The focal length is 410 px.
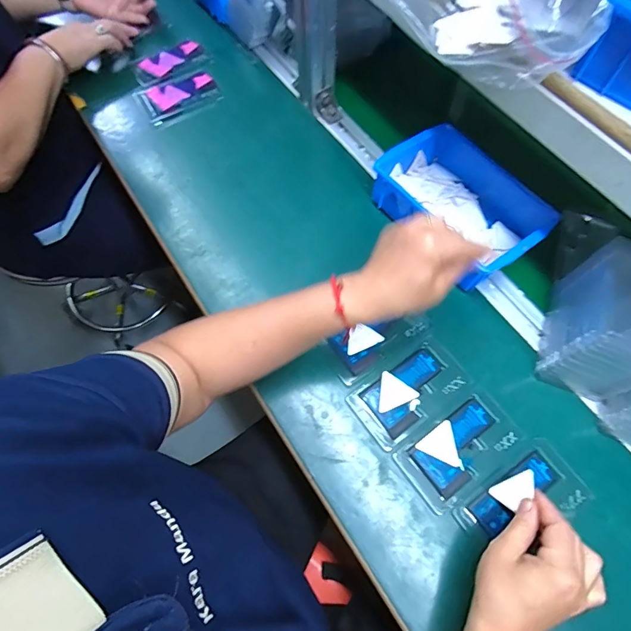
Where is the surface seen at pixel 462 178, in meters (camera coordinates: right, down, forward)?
(0.202, -0.189, 0.565)

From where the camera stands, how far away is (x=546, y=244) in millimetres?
533

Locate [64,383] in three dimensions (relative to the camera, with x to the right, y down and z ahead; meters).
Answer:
(-0.165, 0.045, 0.269)

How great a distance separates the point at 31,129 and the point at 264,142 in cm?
30.9

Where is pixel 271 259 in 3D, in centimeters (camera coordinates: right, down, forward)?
(-6.0, -7.6, 56.2)

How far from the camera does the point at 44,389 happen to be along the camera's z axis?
0.843ft

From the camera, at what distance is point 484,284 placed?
518mm

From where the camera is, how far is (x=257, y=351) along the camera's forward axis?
38.8cm

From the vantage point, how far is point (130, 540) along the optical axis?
217mm

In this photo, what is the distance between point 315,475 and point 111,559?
0.26 meters

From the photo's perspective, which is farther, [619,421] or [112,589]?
[619,421]

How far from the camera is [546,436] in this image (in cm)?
44.1

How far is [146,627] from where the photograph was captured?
0.567ft

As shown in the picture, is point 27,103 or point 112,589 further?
point 27,103

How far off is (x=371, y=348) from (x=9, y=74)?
1.986ft

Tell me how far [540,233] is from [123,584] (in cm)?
49.7

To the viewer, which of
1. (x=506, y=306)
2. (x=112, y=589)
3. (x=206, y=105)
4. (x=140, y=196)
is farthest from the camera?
(x=206, y=105)

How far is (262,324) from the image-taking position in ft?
1.28

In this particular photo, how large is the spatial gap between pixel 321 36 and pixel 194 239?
0.31 metres

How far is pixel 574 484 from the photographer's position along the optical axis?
41.7cm

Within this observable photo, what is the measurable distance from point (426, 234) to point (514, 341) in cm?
23.1

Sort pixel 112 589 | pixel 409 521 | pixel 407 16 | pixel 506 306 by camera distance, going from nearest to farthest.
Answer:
pixel 112 589 → pixel 407 16 → pixel 409 521 → pixel 506 306

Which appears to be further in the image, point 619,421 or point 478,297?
point 478,297
